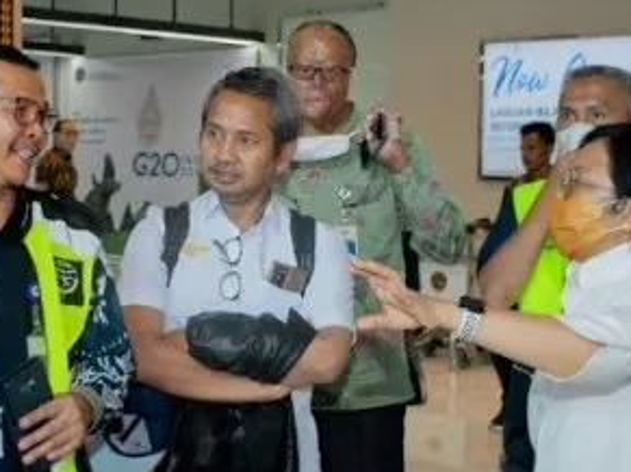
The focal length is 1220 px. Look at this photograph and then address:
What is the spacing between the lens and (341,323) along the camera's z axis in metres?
2.36

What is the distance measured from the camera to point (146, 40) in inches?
649

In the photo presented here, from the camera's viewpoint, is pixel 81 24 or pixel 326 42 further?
pixel 81 24

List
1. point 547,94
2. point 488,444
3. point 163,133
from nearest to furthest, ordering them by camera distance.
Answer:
point 488,444 → point 547,94 → point 163,133

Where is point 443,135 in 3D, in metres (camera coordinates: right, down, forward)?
(1.19, -0.94, 11.66)

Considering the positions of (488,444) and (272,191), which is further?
(488,444)

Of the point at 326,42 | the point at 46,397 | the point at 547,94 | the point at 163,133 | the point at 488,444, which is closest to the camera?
the point at 46,397

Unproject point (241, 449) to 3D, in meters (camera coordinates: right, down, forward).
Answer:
(-0.14, 0.39, 2.24)

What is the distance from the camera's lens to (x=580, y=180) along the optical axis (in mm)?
1975

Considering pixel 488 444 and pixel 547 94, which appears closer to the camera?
pixel 488 444

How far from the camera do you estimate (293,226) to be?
95.6 inches

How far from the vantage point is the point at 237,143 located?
2.34m

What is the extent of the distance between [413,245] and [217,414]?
3.09 ft

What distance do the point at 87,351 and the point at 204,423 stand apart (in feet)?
0.91

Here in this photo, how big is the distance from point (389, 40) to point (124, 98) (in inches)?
214

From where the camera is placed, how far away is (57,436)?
195cm

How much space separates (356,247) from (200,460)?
807 millimetres

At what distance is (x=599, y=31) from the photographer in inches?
420

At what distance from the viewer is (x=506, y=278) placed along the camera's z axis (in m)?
2.53

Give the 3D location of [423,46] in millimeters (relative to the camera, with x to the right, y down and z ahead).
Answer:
(1013, -1786, 11755)

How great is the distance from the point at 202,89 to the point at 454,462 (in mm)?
9907

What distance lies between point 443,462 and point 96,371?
4.44 metres

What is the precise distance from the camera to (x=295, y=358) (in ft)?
7.27
